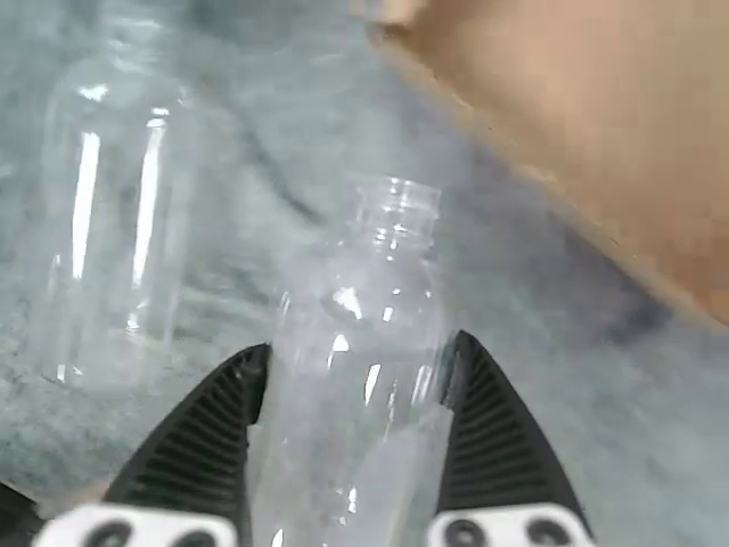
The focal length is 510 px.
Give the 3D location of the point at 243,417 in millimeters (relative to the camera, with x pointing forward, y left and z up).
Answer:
(103, 26, -29)

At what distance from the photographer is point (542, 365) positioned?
8.11 inches

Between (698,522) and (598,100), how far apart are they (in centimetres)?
19.7

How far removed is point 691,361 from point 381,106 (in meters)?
0.16

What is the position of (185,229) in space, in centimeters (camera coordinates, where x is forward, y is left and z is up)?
(18.3, 6.7, 1.6)

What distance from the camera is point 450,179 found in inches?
7.08

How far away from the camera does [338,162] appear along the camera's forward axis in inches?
6.97

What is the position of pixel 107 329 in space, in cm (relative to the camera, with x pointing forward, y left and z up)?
(19.3, 10.0, -2.0)

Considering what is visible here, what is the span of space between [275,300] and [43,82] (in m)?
0.10

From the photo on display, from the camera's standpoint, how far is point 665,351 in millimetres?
206

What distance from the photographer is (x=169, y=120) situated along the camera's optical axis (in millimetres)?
172

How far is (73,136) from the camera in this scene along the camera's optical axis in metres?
0.17

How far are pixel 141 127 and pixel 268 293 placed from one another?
0.231ft

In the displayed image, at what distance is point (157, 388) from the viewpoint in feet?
0.66

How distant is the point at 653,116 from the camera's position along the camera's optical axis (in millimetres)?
178

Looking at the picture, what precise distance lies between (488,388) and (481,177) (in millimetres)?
92

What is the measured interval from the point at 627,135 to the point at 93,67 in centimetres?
17.9

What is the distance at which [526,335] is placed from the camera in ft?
0.66
